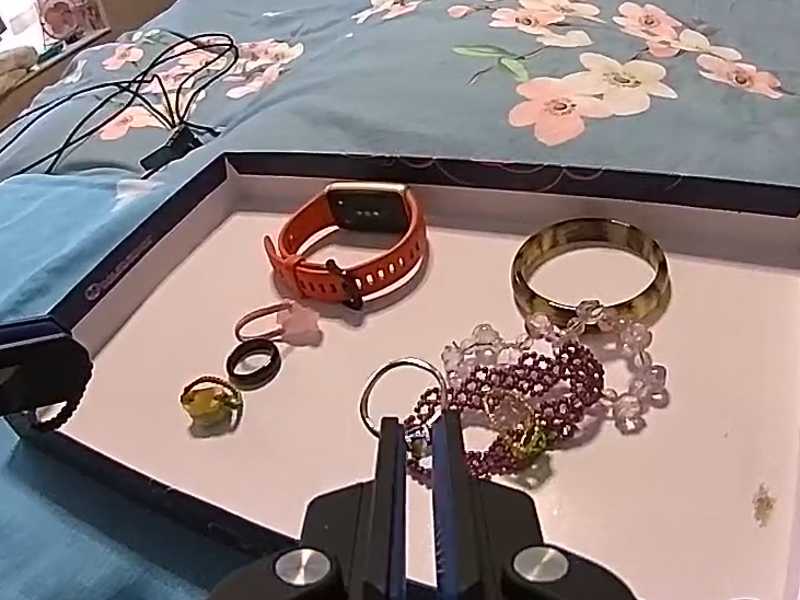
The real-world width of the orange watch seen at (363, 208) is close to 68 millimeters.
Of the orange watch seen at (363, 208) and the tray seen at (661, 505), the one with the larger depth is the orange watch.
